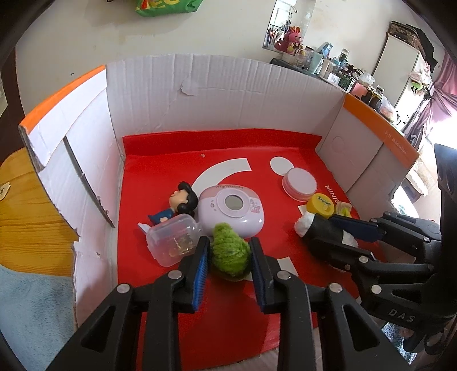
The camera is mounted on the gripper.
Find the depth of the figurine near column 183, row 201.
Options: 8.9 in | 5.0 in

5.0 in

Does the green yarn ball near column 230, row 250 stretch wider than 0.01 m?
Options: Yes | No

Yes

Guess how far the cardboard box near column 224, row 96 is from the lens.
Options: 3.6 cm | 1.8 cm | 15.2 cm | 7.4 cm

15.2 cm

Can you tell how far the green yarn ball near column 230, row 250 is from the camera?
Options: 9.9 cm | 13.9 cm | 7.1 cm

9.9 cm

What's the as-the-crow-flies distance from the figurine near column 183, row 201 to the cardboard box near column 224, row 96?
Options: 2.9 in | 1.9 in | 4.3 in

4.3 in

